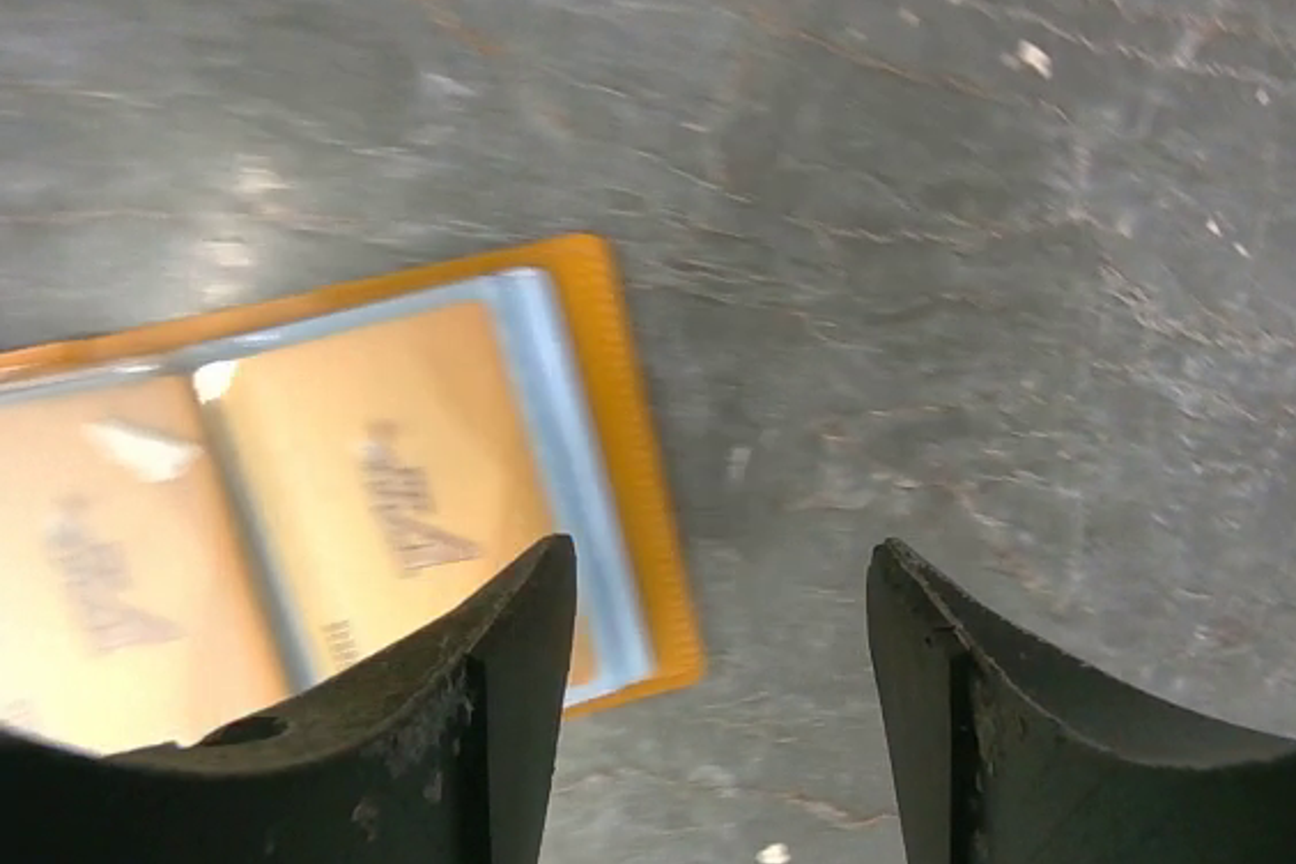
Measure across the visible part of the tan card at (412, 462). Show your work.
Physical size: about 5.4 cm
Opposite edges: (262, 523), (520, 419)
Size in the image = sqrt((520 - 262)^2 + (523 - 419)^2) = 278 px
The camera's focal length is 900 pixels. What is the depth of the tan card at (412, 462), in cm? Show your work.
Distance = focal length * physical size / size in the image = 900 * 5.4 / 278 = 17.5 cm
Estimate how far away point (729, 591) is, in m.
0.213
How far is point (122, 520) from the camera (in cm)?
17.1
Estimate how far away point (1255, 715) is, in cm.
25.9
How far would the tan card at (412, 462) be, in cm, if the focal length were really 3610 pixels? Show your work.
Distance = focal length * physical size / size in the image = 3610 * 5.4 / 278 = 70.1 cm
